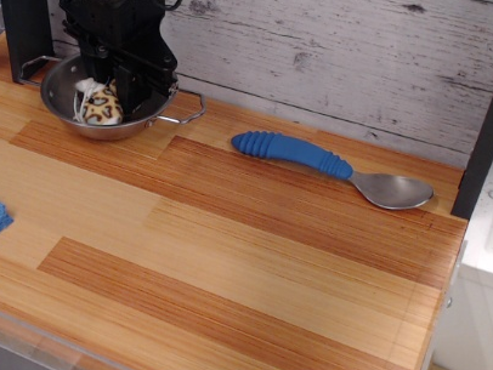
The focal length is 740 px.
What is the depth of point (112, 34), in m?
0.472
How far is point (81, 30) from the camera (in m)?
0.514
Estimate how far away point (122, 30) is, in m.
0.469
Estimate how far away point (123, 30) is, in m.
0.470
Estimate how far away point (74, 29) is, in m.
0.515
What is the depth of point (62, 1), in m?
0.505
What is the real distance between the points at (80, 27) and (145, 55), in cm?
7.0
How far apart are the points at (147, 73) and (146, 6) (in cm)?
4.3
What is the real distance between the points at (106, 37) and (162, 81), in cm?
4.6
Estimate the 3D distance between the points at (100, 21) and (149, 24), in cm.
3.6
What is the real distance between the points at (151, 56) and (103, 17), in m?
0.038
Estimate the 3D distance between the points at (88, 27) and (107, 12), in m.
0.034
